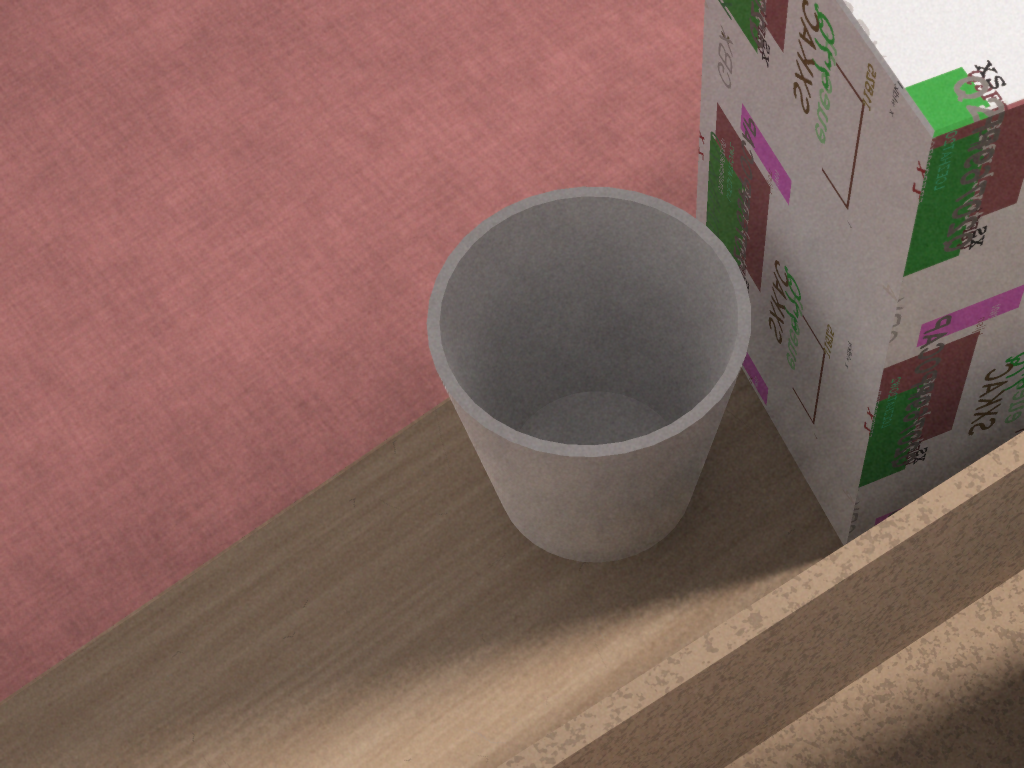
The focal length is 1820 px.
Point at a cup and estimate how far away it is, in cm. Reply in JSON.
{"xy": [591, 362], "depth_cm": 48.6}
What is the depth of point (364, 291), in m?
1.638
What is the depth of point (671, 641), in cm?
46.0
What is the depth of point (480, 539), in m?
0.478
